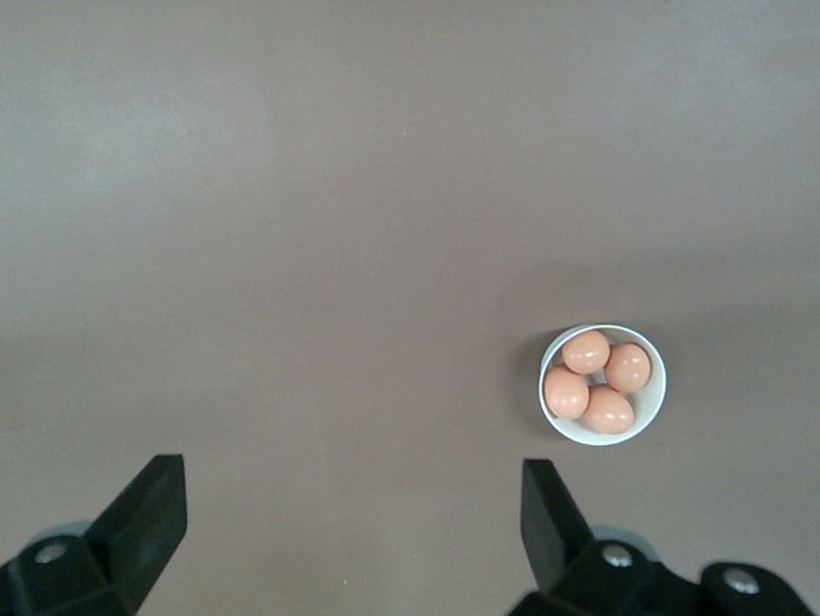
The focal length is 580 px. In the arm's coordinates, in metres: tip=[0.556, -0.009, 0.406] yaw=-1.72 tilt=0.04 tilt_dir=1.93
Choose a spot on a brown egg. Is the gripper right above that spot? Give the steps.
Brown egg: at (565, 389)
Going straight down, the gripper lands at: (395, 267)
Error right in the image ≈ 0.157 m
Error up in the image ≈ -0.109 m
Image right, in the arm's axes = (cos(yaw), sin(yaw)) = (cos(-1.72), sin(-1.72)) = (-0.149, -0.989)
Image up, in the arm's axes = (-sin(yaw), cos(yaw)) = (0.989, -0.149)
Move = error right * image right + error up * image up = 0.157 * (-0.149, -0.989) + (-0.109) * (0.989, -0.149) = (-0.131, -0.139) m
Goal = tip + move = (0.556, -0.009) + (-0.131, -0.139) = (0.425, -0.148) m
Length of the move = sqrt((-0.131)^2 + (-0.139)^2) = 0.191 m
Lined up (within 0.02 m)? 0.191 >= 0.02, so no
